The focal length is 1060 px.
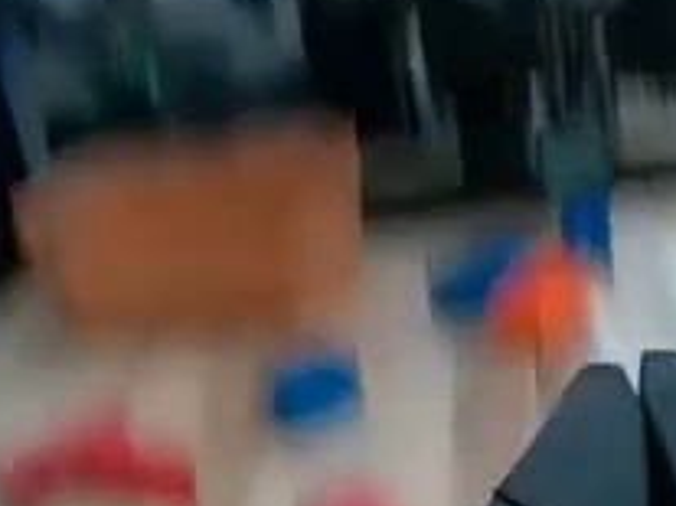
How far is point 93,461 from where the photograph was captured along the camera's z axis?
482mm

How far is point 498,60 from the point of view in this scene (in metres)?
0.716

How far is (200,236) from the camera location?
2.545 feet

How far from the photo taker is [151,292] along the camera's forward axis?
0.666m

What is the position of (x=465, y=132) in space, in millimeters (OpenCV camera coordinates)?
(94, -87, 758)

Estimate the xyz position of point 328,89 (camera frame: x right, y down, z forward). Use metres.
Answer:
(-0.006, -0.170, 1.112)

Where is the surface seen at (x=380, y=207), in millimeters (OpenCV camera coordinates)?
(35, -34, 797)

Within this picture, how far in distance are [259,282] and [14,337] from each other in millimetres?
179

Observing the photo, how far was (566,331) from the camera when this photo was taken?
22.49 inches

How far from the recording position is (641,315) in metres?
0.575

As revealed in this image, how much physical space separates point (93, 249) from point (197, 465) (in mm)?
285

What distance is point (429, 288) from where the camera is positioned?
63.8cm

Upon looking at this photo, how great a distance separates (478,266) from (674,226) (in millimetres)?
154

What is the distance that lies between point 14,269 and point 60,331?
0.122m

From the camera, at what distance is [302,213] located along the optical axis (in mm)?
637

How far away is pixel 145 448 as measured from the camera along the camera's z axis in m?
0.483
